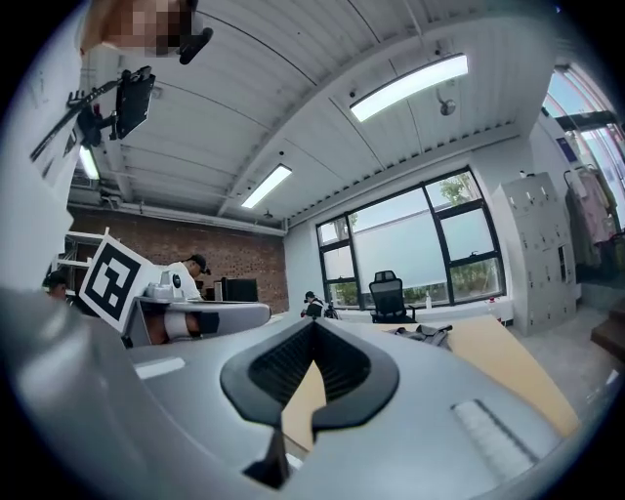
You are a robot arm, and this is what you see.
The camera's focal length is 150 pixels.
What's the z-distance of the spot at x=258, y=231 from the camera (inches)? I'd say 138.9 in.
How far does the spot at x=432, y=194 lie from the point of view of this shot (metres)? The camera is 2.130 m from the spot at x=432, y=194.
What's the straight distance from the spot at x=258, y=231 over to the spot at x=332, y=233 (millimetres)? About 1850 mm apart.
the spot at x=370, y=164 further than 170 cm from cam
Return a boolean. true
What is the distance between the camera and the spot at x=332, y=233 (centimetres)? It's about 354.6 cm away.
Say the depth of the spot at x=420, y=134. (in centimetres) Close to 152.1 cm.
